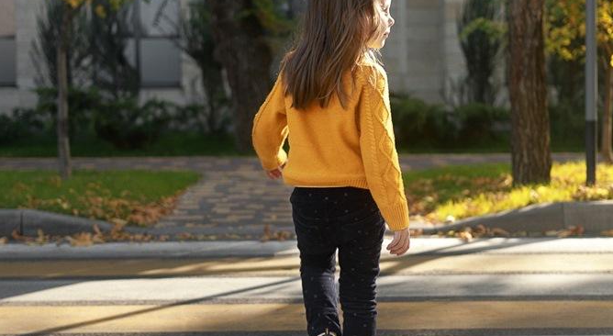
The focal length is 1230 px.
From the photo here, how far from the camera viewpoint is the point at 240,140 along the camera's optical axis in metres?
18.3

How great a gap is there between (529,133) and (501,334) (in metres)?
6.41

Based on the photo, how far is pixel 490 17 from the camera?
21.9 metres

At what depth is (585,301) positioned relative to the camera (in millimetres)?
6859

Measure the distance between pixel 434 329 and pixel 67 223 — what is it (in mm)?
4830

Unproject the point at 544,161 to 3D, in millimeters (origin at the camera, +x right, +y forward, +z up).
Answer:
(2356, 12145, 68)

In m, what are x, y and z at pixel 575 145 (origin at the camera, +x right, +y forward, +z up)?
(4.20, 19.13, 0.35)

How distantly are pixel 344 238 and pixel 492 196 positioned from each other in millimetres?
7096

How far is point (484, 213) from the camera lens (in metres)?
10.6

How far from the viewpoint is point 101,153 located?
19.0m

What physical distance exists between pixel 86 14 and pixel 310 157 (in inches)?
738

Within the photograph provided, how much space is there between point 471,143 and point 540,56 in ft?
23.7

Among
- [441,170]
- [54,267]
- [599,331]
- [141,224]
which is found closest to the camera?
[599,331]

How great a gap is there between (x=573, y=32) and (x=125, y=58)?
10.5 meters

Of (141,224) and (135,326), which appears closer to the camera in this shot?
(135,326)

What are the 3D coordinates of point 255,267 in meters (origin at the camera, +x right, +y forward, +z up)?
(-0.34, 8.33, -0.67)

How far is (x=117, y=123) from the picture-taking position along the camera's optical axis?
19.2 meters

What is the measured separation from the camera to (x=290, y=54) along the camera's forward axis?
176 inches

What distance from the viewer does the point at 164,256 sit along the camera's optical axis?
897cm

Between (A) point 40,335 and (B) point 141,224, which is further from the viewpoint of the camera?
(B) point 141,224

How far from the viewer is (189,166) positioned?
16.3m

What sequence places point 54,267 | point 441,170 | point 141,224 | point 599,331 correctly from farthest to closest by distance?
1. point 441,170
2. point 141,224
3. point 54,267
4. point 599,331

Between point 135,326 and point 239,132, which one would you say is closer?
point 135,326
